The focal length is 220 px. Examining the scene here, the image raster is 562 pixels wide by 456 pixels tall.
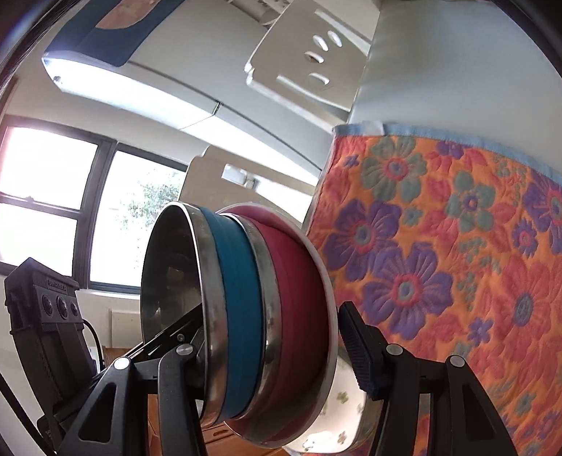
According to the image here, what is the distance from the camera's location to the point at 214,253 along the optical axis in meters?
0.086

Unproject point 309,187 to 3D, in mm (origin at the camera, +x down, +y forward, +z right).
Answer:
(-82, 450, 57)

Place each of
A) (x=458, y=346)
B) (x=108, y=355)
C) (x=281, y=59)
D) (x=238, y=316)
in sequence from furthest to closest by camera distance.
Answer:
(x=108, y=355)
(x=281, y=59)
(x=458, y=346)
(x=238, y=316)

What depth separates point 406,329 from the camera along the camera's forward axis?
0.694ft

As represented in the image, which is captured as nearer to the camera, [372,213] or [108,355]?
[372,213]

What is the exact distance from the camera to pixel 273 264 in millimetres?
100

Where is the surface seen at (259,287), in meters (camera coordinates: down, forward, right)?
(0.024, 0.091, -0.009)

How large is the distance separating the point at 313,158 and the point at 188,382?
116.5cm

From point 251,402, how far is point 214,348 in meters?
0.040

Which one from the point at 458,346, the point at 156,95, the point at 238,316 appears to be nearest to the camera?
the point at 238,316

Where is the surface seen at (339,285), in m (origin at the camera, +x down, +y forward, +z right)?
(0.075, 0.285, 0.078)

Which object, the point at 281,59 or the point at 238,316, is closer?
the point at 238,316

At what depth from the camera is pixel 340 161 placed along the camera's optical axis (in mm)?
334

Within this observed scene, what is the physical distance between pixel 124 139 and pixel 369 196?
137.5 centimetres

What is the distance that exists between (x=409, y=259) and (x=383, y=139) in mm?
177

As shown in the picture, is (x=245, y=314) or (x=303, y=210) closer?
(x=245, y=314)

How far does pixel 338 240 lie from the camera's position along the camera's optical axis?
301 millimetres

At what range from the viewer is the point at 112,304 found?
1.173m

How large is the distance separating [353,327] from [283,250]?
0.050m

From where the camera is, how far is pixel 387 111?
0.303m

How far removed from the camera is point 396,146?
0.904 ft

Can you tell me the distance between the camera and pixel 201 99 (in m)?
0.685

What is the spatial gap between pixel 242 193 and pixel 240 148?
82.0 centimetres
